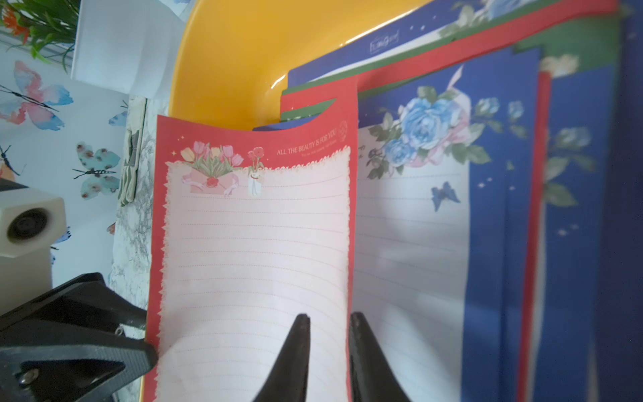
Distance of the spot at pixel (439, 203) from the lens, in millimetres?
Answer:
About 94 mm from the camera.
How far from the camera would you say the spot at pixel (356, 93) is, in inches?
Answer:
That's 4.4 in.
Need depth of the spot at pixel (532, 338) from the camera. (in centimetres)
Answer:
It's 7.5 cm away.
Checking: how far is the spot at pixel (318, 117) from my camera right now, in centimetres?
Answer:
Depth: 12.5 cm.
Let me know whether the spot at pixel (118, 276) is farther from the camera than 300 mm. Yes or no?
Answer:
Yes.
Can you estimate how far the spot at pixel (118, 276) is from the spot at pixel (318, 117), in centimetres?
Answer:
Estimated: 69.3 cm.
